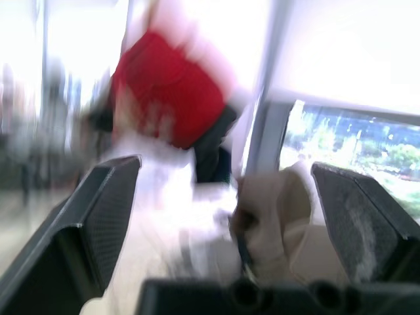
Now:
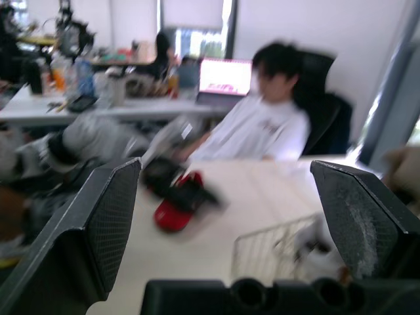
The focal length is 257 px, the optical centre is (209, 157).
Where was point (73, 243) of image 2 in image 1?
on the gripper
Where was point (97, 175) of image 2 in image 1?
on the gripper
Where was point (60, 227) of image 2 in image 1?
on the gripper
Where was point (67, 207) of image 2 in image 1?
on the gripper
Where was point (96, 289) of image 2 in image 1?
on the gripper
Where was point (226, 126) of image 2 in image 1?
hidden
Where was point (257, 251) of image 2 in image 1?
hidden
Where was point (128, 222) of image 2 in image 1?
on the gripper
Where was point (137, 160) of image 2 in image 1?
on the gripper
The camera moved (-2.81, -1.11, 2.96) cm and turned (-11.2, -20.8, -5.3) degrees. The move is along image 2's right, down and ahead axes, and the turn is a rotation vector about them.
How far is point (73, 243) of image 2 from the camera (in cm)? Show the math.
Match in image 1: it moves with the camera, so can't triangulate
Depth by eye: about 6.1 cm
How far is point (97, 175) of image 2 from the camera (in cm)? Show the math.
Match in image 1: it moves with the camera, so can't triangulate
Depth by eye: about 7.6 cm
